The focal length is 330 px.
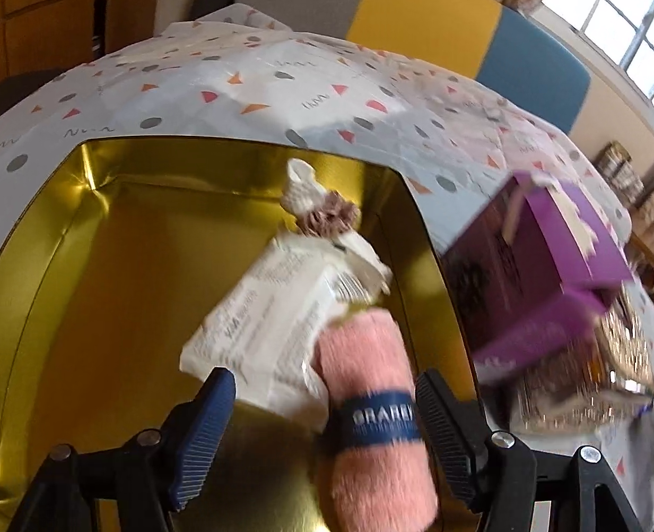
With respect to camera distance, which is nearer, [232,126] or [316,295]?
[316,295]

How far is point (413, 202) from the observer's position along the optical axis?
0.238 m

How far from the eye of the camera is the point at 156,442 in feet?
0.219

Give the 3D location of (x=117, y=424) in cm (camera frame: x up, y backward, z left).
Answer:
(-8.4, -13.4, 11.4)

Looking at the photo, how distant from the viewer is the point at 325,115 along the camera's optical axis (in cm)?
40.4

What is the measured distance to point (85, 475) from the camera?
53mm

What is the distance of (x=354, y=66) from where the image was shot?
52.0 centimetres

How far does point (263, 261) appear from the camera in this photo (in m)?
0.192

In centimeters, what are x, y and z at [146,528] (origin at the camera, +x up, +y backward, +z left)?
(-5.0, -4.0, 3.5)

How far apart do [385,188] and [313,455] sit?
21.4 cm

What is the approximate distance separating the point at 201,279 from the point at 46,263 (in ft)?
0.419

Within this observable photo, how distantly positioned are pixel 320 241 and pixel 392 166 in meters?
0.217

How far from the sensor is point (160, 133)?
30.5 cm

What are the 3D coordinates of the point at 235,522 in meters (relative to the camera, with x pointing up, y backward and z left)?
(-0.127, -0.121, 0.046)

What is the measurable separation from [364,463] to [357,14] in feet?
3.269

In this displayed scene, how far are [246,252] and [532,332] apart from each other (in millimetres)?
196

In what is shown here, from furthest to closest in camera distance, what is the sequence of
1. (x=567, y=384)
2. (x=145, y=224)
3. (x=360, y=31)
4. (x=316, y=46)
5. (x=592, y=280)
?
(x=360, y=31) > (x=316, y=46) > (x=145, y=224) > (x=567, y=384) > (x=592, y=280)

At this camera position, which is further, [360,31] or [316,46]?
[360,31]

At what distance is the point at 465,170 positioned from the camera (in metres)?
0.441

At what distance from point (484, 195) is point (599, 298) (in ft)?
0.993

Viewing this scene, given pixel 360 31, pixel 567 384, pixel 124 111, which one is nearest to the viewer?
pixel 567 384

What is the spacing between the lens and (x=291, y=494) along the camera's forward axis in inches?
5.44

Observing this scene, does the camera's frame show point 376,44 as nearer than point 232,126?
No
